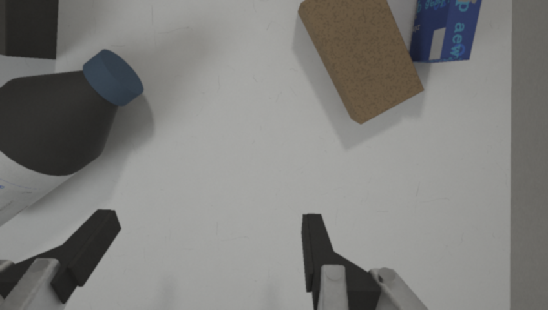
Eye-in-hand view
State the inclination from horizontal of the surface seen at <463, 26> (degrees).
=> 0°
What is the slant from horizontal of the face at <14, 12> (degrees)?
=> 90°
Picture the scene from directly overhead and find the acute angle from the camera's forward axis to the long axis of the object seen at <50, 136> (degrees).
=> 56°
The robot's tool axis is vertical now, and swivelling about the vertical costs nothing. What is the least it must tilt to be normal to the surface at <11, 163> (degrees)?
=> 20°
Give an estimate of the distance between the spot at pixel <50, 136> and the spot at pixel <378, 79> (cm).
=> 19cm
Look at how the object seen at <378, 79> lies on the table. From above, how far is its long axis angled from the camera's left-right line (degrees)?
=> 60°
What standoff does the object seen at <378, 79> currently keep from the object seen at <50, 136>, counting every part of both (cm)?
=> 11cm
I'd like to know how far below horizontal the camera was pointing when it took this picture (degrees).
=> 74°
